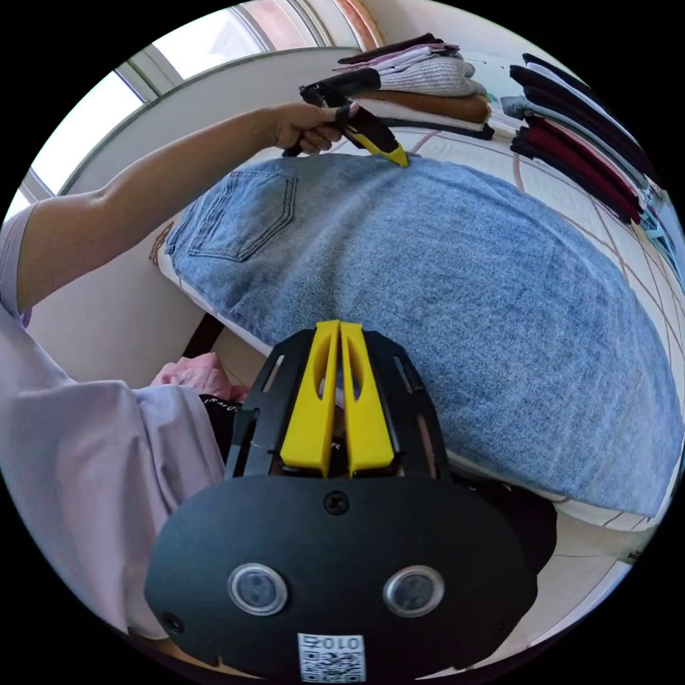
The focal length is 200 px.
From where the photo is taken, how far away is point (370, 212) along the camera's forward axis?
0.624 ft

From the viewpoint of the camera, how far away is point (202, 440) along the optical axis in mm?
202

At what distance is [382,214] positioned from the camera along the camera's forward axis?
0.609ft

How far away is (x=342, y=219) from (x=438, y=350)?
16.7cm

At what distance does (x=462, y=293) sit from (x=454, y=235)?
2.35 inches

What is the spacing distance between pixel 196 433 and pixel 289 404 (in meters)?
0.230

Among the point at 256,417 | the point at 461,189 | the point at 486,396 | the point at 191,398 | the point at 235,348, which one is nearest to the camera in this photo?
the point at 256,417

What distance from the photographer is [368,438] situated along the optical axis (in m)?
0.064

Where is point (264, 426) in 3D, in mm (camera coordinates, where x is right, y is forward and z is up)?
(-28, 66, -30)

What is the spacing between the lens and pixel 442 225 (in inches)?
6.42

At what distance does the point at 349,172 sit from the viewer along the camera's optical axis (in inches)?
8.27

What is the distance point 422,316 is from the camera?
155 mm

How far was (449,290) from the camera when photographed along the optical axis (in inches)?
5.96

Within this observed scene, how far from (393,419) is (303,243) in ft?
0.689

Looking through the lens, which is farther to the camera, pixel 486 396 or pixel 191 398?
pixel 191 398

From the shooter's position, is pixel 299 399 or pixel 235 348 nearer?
pixel 299 399

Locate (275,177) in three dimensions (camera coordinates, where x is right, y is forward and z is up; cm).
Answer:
(-10.8, 25.7, 27.0)

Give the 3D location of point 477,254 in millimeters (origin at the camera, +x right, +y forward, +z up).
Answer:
(120, 148, 80)

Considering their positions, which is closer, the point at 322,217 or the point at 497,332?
the point at 497,332

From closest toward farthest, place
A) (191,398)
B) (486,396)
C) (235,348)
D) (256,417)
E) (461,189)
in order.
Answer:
(256,417), (486,396), (461,189), (191,398), (235,348)

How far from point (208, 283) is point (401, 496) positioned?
0.335 meters

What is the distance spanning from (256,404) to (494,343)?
165mm

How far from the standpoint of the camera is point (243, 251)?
245 millimetres
